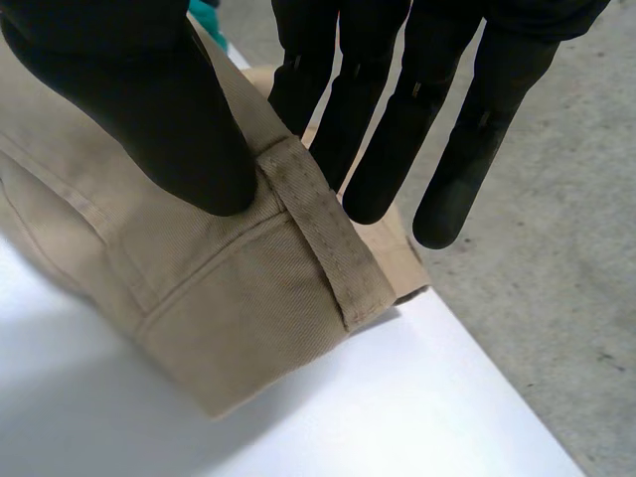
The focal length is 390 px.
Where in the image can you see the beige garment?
(230, 288)

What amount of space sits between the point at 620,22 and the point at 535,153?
156mm

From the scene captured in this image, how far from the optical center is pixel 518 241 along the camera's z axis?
47.6 centimetres

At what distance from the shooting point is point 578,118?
451mm

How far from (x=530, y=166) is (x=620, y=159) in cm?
8.9

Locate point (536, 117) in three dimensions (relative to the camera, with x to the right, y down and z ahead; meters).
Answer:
(0.269, -0.143, 0.472)

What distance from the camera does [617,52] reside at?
428 millimetres

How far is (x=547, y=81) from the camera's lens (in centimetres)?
46.4

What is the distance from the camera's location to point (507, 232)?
47.8cm

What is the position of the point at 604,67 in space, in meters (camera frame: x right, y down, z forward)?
(0.324, -0.188, 0.433)

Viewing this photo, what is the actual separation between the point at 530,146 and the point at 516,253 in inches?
5.21

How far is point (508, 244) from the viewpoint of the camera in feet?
1.57

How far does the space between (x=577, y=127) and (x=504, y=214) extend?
12.7 centimetres

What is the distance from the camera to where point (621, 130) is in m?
0.43

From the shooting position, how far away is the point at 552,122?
46.5 centimetres
